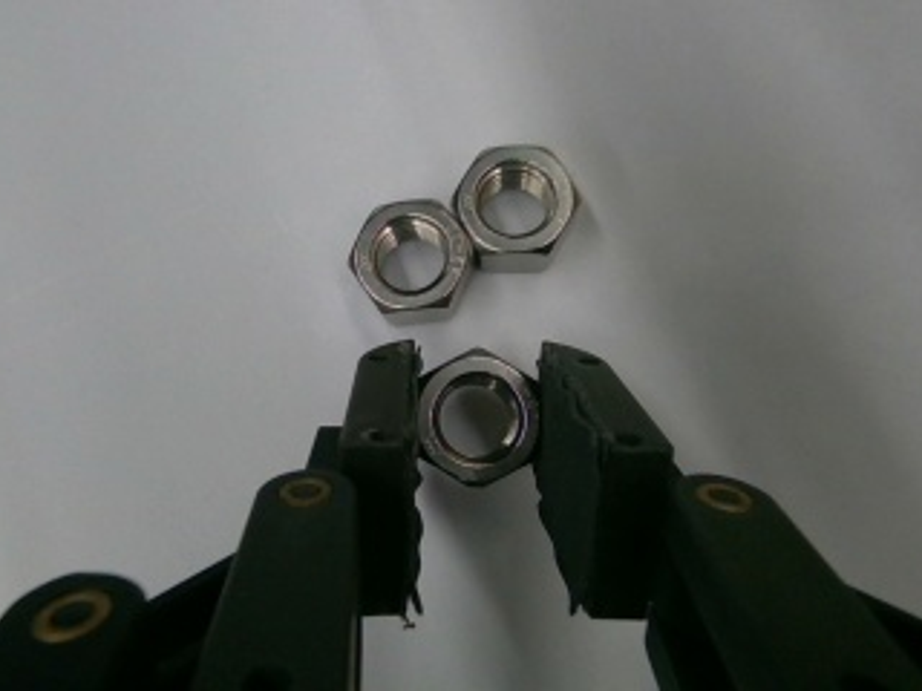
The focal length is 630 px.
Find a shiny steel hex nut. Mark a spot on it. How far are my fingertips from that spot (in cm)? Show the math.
Where the fingertips would meet: at (463, 381), depth ~ 11.2 cm
Shiny steel hex nut: at (407, 223), depth ~ 12.1 cm
Forward = object depth - fingertip depth = 12.1 - 11.2 = 0.9 cm
Right of the fingertips ~ -1.0 cm
Down from the fingertips ~ -3.0 cm
Straight-line distance = sqrt(forward**2 + right**2 + down**2) = sqrt(0.9**2 + (-1.0)**2 + (-3.0)**2) = 3.3 cm
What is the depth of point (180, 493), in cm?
12.3
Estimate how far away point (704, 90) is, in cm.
12.5
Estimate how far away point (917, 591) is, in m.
0.106
